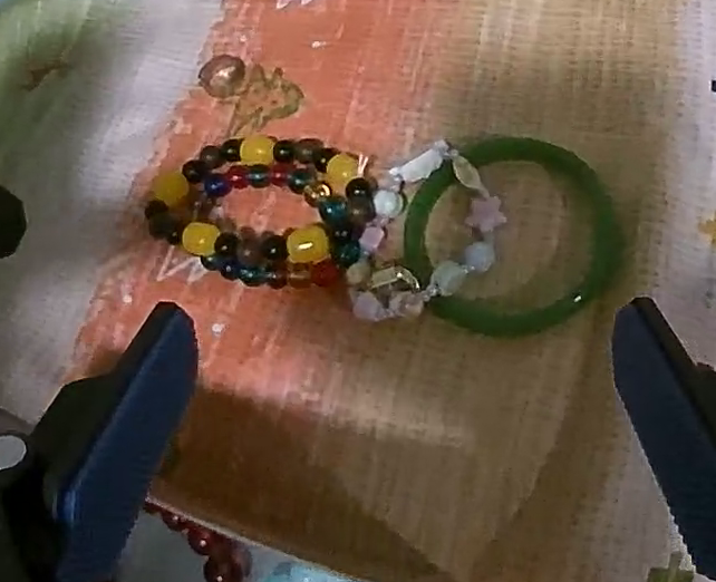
- What distance separates point column 359, row 128 from the camera? Round it.
- 26 centimeters.
- In this picture, how far from the camera is point column 310, row 36? Round it.
- 29 centimeters.
- Check: point column 288, row 197 nearer than 50 centimeters to camera? (yes/no)
- Yes.
- Point column 145, row 560 closer than point column 132, row 99? (yes/no)
- Yes.
- I want to know how far point column 241, row 333 is from the camera. Round it.
- 25 centimeters.
- How far from the camera would you say point column 325, row 399 is? Round it.
- 23 centimeters.
- How far is point column 325, row 399 located from point column 145, row 560? Round it.
- 9 centimeters.
